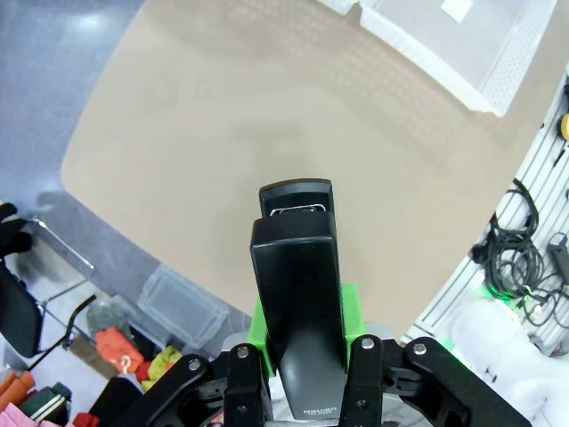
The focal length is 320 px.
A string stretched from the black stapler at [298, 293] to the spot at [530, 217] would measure 66.4cm.
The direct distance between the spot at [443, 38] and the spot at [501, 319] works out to 50.7cm.
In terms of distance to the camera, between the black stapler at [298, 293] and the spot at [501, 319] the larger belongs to the spot at [501, 319].
